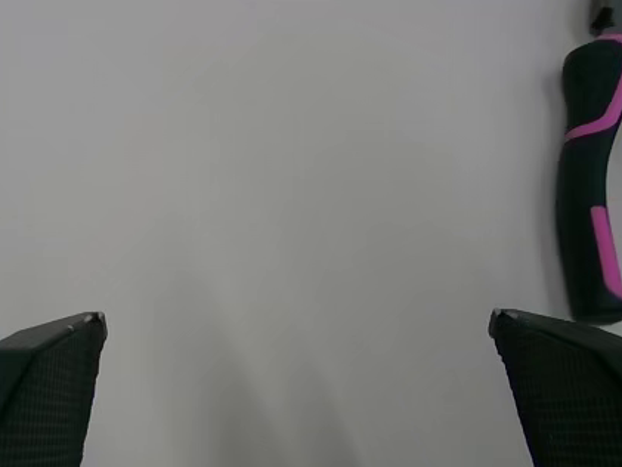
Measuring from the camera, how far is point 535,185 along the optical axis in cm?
18.7

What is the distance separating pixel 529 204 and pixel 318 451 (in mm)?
98

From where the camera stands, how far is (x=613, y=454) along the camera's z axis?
7.1 centimetres

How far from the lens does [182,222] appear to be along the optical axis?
0.179 metres

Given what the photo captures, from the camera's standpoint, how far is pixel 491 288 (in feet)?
0.558

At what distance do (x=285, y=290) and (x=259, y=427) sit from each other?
0.040m

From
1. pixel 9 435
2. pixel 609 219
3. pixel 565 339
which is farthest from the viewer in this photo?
pixel 609 219

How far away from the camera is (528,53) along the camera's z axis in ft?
0.702

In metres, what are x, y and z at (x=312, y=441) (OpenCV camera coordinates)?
(0.000, 0.054, 0.149)

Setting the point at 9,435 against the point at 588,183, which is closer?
the point at 9,435

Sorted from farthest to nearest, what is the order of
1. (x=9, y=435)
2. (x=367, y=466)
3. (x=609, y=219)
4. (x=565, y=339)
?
(x=609, y=219) > (x=367, y=466) > (x=565, y=339) > (x=9, y=435)

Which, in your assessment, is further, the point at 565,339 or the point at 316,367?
the point at 316,367

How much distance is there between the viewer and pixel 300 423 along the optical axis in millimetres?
151

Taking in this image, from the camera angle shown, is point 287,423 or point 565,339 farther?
point 287,423

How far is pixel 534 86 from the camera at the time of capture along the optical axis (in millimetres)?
206

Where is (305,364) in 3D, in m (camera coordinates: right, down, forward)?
(-0.002, 0.036, 0.159)

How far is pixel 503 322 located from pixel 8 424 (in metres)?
0.079

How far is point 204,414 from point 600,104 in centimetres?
15.5

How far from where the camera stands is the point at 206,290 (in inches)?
6.64

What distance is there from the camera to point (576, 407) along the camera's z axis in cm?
7.9

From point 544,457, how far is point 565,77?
156 millimetres

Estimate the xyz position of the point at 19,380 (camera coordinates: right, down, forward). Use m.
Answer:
(-0.035, 0.017, 0.065)

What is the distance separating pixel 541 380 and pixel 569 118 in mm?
133
